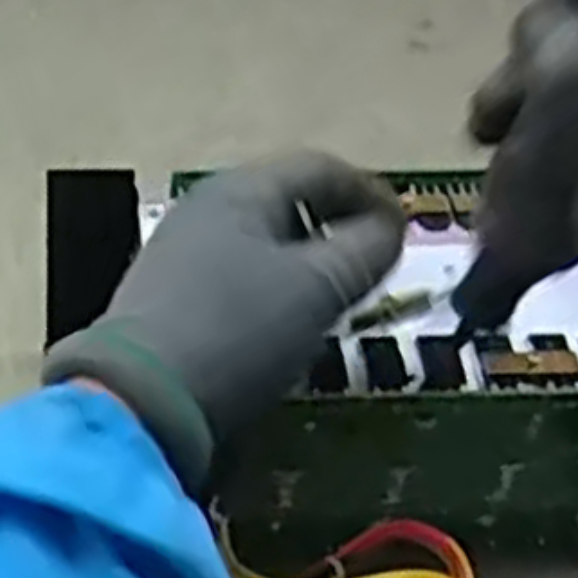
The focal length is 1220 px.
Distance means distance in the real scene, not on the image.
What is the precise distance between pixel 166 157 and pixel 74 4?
0.478 feet

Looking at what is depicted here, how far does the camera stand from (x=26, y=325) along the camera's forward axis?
618 millimetres

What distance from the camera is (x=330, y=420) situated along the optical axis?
484 millimetres

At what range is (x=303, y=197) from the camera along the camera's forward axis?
1.362ft

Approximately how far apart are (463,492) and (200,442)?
194 mm

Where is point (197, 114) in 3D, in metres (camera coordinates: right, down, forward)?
(-0.057, -0.110, 0.761)

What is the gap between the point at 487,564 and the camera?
1.840ft

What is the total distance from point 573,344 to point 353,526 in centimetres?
11.9

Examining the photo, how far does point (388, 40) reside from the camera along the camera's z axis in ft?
2.71

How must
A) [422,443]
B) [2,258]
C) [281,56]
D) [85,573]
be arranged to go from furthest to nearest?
1. [281,56]
2. [2,258]
3. [422,443]
4. [85,573]

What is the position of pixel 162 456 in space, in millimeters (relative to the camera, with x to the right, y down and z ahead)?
(-35, 47, 344)

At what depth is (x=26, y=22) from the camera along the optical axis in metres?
0.78

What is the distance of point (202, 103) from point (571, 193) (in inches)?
18.04

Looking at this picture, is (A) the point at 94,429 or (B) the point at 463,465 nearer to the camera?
(A) the point at 94,429

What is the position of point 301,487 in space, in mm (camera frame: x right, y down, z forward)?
(5, 80, 505)

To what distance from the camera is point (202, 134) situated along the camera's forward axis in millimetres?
751

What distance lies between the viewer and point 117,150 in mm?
728

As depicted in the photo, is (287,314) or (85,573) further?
(287,314)

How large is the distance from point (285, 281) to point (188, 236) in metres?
0.03

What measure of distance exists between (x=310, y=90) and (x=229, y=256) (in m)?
0.44

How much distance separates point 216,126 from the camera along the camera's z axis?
29.78 inches

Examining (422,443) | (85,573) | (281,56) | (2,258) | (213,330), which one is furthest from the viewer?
(281,56)

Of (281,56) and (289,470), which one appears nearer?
(289,470)
